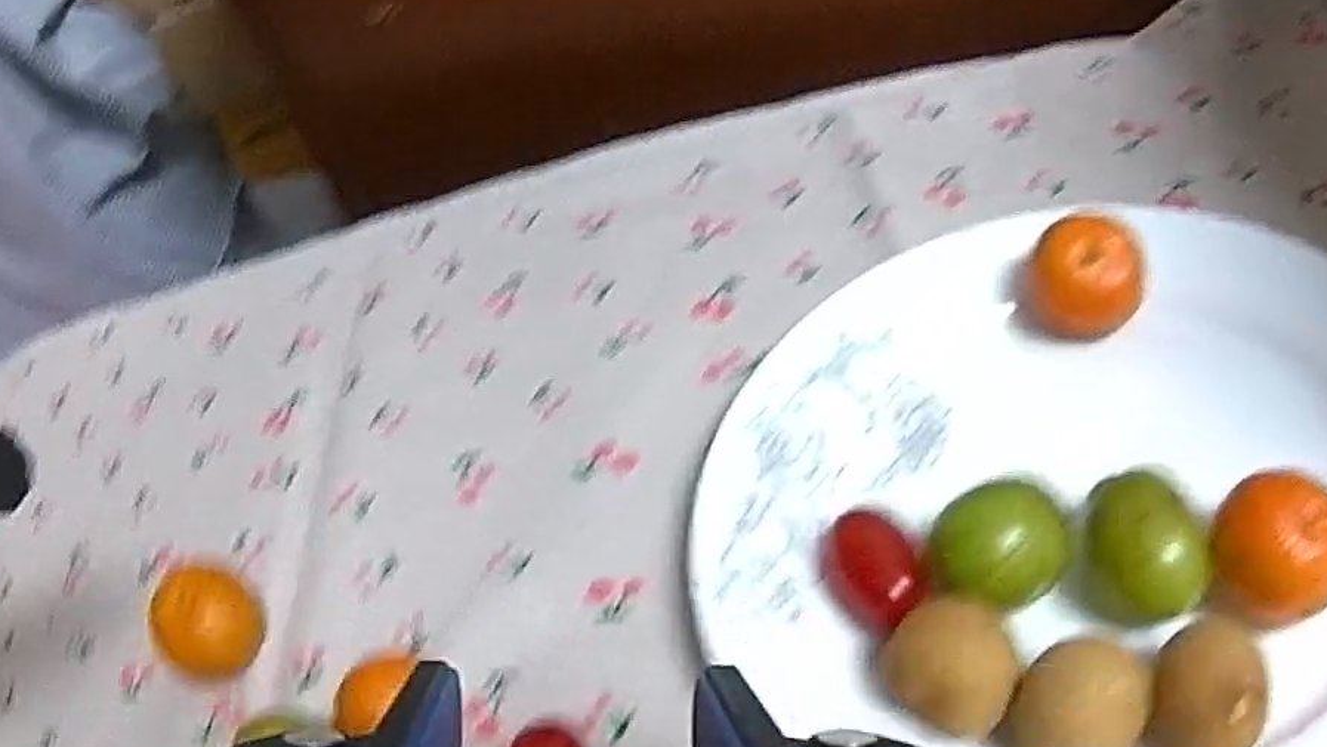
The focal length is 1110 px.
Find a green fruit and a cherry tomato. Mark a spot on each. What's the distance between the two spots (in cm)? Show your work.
Green fruit: at (996, 548), depth ~ 21.9 cm
Cherry tomato: at (873, 568), depth ~ 23.6 cm
Difference in the image plane ~ 2.3 cm
Depth difference = 23.6 - 21.9 = 1.7 cm
Total distance = sqrt(difference in the image plane**2 + depth difference**2) = sqrt(2.3**2 + 1.7**2) = 2.9 cm
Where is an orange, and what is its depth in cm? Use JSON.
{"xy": [1284, 542], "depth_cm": 19.2}
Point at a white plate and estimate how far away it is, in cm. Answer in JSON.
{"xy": [1259, 354], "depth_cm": 25.2}
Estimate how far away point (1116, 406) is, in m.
0.262
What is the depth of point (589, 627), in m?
0.277
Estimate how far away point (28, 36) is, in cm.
57.0
